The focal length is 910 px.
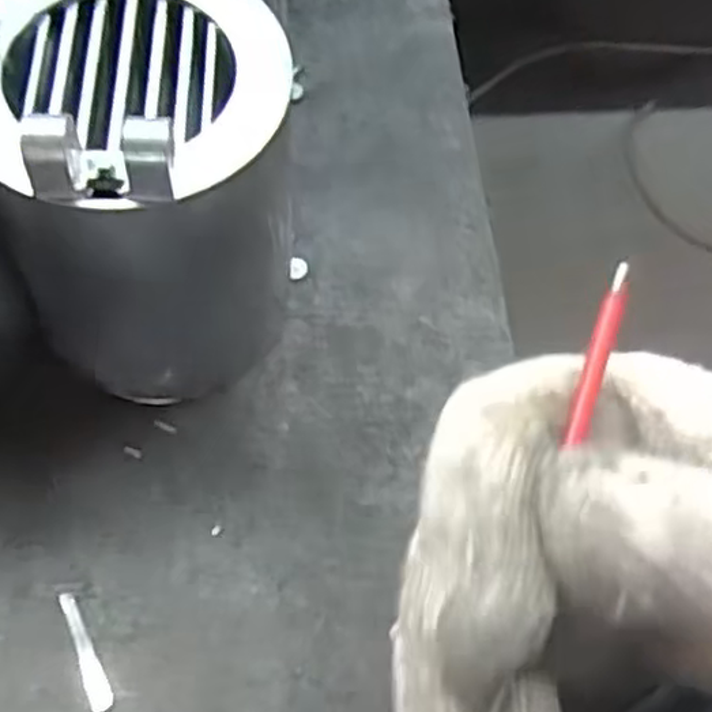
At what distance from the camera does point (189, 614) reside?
27.7 cm

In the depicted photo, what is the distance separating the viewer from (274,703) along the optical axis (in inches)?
10.48

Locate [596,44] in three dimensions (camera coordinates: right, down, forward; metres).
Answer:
(0.345, -0.447, 1.305)

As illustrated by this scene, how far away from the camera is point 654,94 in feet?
4.30

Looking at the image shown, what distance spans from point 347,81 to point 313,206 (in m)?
0.07

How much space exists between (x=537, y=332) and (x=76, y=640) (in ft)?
3.31

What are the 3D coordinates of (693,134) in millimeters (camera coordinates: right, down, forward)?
(473, -311, 1285)

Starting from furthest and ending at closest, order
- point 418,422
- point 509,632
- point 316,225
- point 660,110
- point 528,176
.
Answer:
point 660,110
point 528,176
point 316,225
point 418,422
point 509,632

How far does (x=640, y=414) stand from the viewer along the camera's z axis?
0.19 m

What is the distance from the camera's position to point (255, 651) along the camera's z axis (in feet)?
0.90

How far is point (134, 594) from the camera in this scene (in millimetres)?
279

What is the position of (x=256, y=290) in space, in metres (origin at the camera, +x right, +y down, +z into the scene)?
(-0.036, -0.024, 0.332)

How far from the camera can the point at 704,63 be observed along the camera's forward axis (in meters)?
1.33

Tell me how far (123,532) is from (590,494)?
0.564ft

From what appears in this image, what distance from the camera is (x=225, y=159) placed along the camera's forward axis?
0.23 metres

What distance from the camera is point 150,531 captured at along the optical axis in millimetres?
288

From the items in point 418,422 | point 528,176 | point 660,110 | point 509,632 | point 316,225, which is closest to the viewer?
point 509,632

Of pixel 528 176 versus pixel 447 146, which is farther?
pixel 528 176

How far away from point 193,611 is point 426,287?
0.14 metres

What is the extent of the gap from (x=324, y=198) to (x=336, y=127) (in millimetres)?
35

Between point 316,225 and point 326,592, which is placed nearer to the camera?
point 326,592

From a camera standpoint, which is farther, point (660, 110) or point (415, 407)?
point (660, 110)

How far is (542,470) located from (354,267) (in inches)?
7.08
